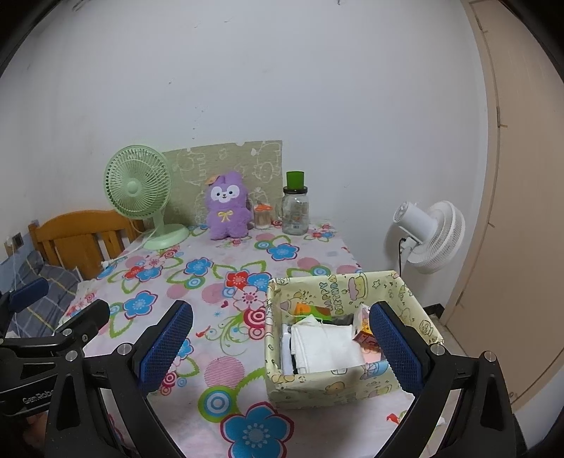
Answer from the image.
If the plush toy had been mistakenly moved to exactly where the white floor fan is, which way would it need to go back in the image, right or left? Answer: Left.
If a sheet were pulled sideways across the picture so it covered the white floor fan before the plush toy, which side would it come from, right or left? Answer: Right.
